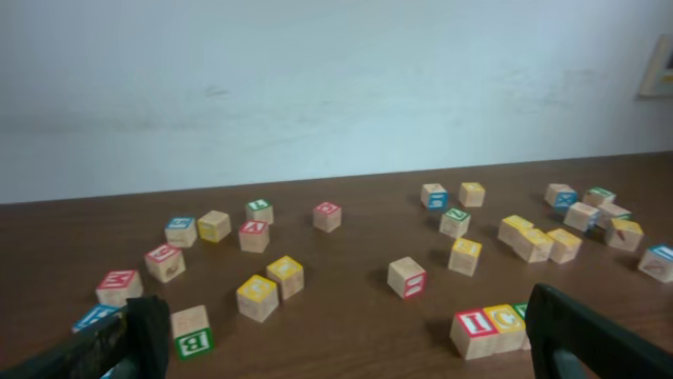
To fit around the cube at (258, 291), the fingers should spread 0.044 metres.
